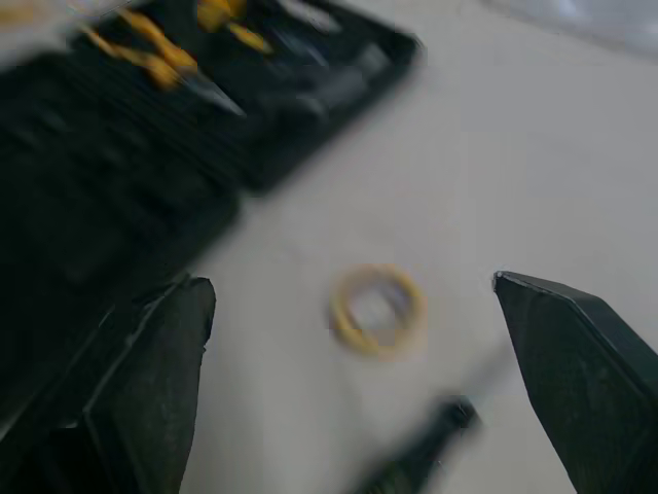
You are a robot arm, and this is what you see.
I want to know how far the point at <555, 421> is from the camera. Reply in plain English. Roughly 7.4 cm.
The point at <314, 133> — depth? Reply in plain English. That's 26.0 cm.
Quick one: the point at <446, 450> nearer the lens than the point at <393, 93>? Yes.
